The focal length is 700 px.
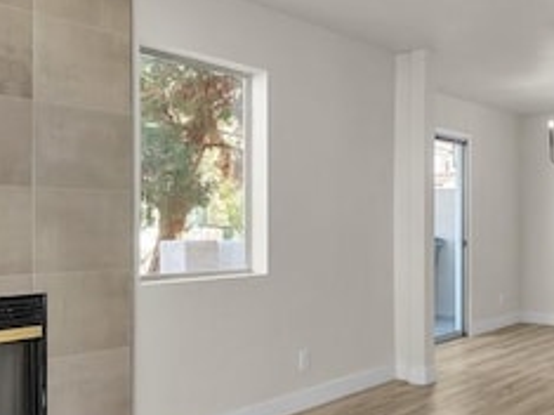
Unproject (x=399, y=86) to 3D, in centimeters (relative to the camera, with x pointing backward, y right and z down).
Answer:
(-552, 100, -96)

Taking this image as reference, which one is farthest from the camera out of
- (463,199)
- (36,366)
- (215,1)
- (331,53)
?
(463,199)

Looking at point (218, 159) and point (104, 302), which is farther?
point (218, 159)

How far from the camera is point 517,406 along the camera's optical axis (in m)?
4.63

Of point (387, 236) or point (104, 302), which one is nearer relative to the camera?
point (104, 302)

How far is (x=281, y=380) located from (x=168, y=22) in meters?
2.31

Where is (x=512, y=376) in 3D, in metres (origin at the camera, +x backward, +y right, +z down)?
(-5.53, 1.95, 1.39)

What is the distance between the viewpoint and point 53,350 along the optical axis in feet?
11.1

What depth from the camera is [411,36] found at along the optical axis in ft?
16.4

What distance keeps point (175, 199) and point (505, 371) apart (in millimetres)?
3314

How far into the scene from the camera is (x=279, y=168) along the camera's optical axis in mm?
4531

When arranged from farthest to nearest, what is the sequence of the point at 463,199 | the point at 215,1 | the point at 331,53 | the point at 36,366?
the point at 463,199, the point at 331,53, the point at 215,1, the point at 36,366

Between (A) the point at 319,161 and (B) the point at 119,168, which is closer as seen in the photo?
(B) the point at 119,168

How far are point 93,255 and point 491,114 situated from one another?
5651 mm

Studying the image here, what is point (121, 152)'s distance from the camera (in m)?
3.69

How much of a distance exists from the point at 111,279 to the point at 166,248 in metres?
0.48

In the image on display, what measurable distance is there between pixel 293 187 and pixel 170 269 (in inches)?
41.0

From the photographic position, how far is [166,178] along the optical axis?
13.3 feet

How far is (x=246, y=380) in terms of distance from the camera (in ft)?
14.1

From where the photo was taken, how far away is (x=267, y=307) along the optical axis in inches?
175

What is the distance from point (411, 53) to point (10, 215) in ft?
11.1

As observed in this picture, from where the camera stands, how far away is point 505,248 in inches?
318

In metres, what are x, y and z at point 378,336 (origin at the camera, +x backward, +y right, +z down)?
(-5.35, 0.81, 1.00)
